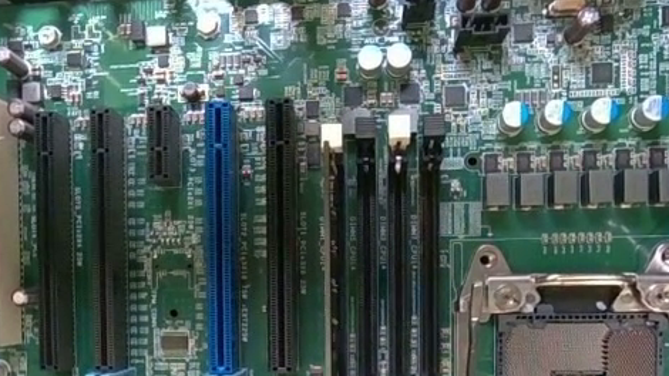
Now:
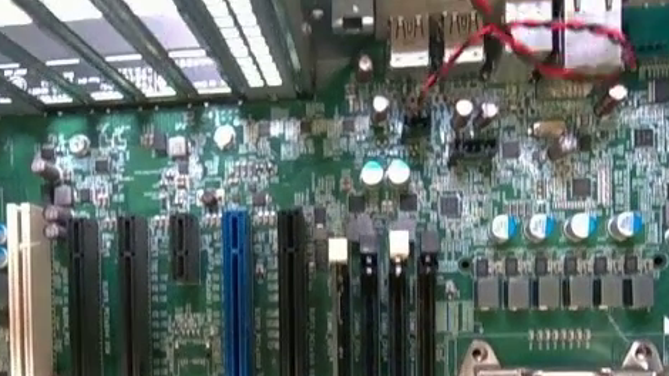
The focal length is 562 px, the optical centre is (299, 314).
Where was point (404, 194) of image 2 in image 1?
[406, 83]
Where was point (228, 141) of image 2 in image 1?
[212, 30]
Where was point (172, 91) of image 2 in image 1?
out of view
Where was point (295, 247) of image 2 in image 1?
[285, 139]
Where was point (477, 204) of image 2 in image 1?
[486, 94]
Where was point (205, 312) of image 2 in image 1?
[186, 219]
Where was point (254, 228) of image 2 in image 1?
[240, 125]
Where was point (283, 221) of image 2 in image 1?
[272, 110]
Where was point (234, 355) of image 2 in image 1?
[217, 262]
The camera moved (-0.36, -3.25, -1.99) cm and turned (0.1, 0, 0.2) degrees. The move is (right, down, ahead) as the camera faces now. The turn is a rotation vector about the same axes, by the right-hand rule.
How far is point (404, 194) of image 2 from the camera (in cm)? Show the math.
In image 1: (406, 83)
Lens distortion: small
Without the rotation = (406, 83) rotated by (-0.1, 0, -0.2) degrees = (405, 84)
Shift in y = 84 - 194 = -110 px
Pixels from centre = 84 - 314 = -230 px
Depth = (focal length * move down - pixels from centre * move ahead) / shift = (562 * (-3.25) - (-230) * (-1.99)) / (-110) = (-1826.5 - 457.7) / (-110) = -2284.2 / (-110) = 20.8 cm
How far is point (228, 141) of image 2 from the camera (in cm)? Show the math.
In image 1: (212, 30)
Lens distortion: small
Without the rotation = (212, 30) rotated by (-0.1, 0, -0.2) degrees = (211, 32)
Shift in y = 32 - 141 = -109 px
Pixels from centre = 32 - 314 = -282 px
Depth = (focal length * move down - pixels from centre * move ahead) / shift = (562 * (-3.25) - (-282) * (-1.99)) / (-109) = (-1826.5 - 561.18) / (-109) = -2387.68 / (-109) = 21.9 cm
